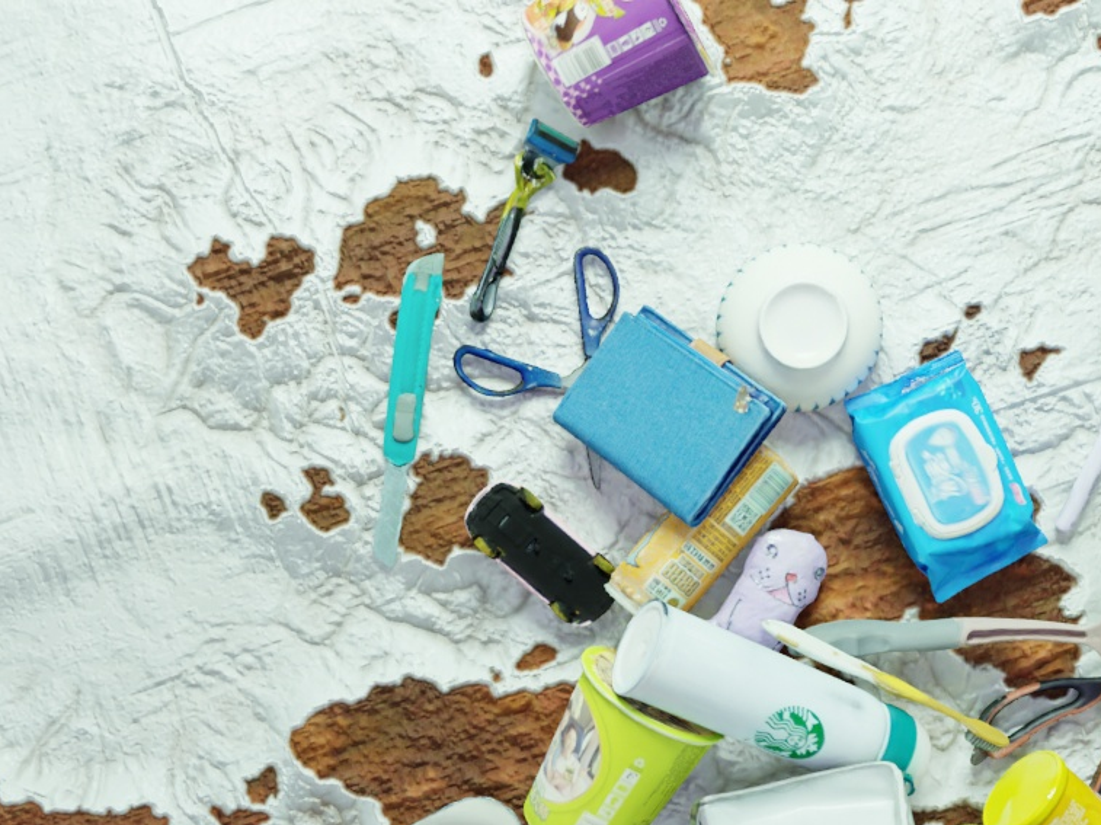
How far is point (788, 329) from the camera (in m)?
0.87
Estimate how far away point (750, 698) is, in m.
0.86
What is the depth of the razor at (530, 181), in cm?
92.3
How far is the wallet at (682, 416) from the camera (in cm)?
89.8
